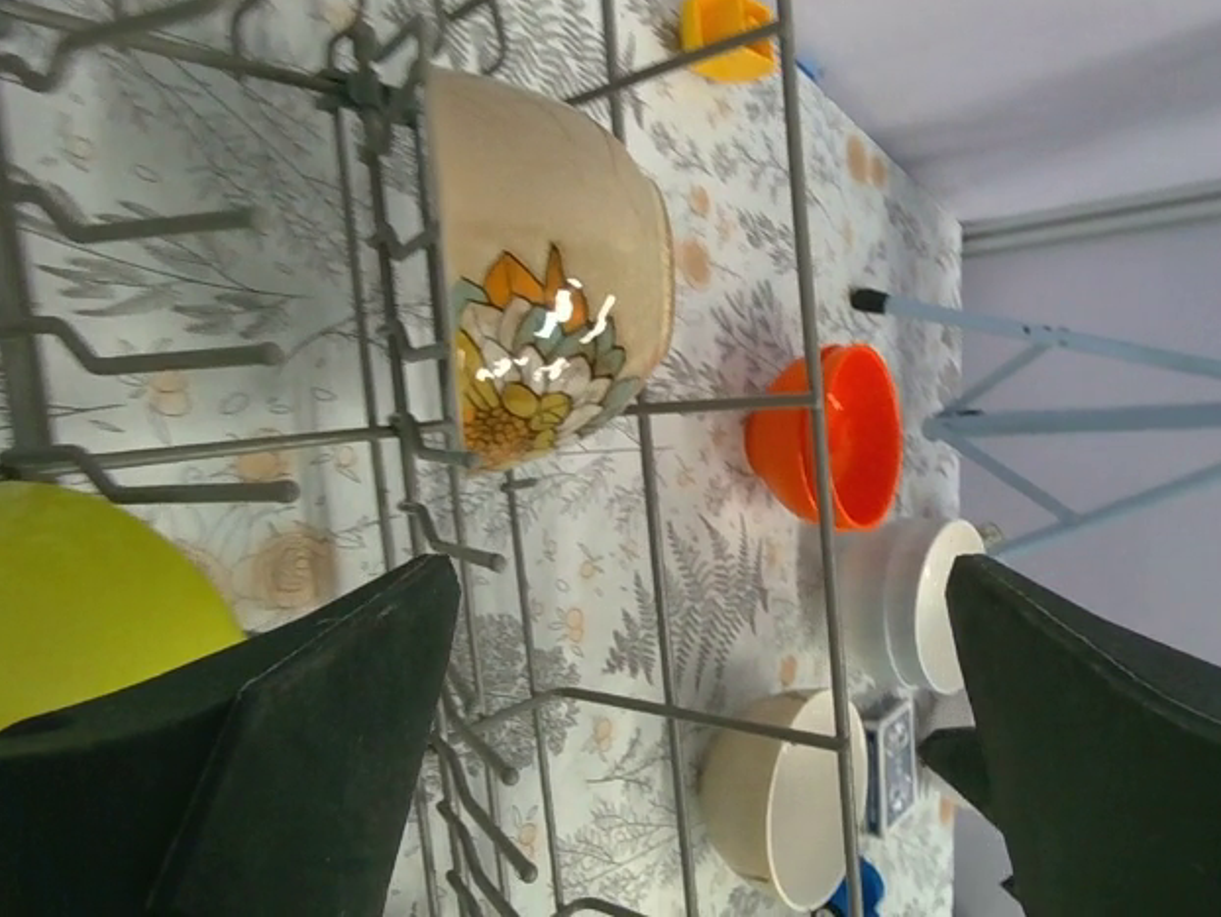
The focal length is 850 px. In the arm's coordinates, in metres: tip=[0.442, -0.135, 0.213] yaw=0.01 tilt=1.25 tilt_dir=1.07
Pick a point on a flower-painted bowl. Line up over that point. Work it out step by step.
Flower-painted bowl: at (550, 201)
Spot straight below the gripper: (184, 550)
Offset right in the picture ≈ 0.015 m
Offset up in the picture ≈ 0.084 m
Picture right, in the arm's axes = (cos(yaw), sin(yaw)) = (cos(0.01), sin(0.01)) = (1.000, 0.010)
Picture up, in the arm's axes = (-sin(yaw), cos(yaw)) = (-0.010, 1.000)
Move = offset right × picture right + offset up × picture up = 0.015 × (1.000, 0.010) + 0.084 × (-0.010, 1.000) = (0.014, 0.084) m
Goal = tip + move = (0.442, -0.135) + (0.014, 0.084) = (0.456, -0.051) m
Length of the move = √(0.014² + 0.084²) = 0.085 m
Lined up before the move (within 0.02 m)? 0.085 ≥ 0.02, so no
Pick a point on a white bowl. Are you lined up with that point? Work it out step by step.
White bowl: at (896, 558)
Spot straight below the gripper: (184, 550)
Offset right in the picture ≈ 0.396 m
Offset up in the picture ≈ -0.006 m
Picture right, in the arm's axes = (cos(yaw), sin(yaw)) = (cos(0.01), sin(0.01)) = (1.000, 0.010)
Picture up, in the arm's axes = (-sin(yaw), cos(yaw)) = (-0.010, 1.000)
Move = offset right × picture right + offset up × picture up = 0.396 × (1.000, 0.010) + (-0.006) × (-0.010, 1.000) = (0.396, -0.002) m
Goal = tip + move = (0.442, -0.135) + (0.396, -0.002) = (0.838, -0.137) m
Length of the move = √(0.396² + (-0.002)²) = 0.396 m
Lined up (within 0.02 m)? 0.396 ≥ 0.02, so no
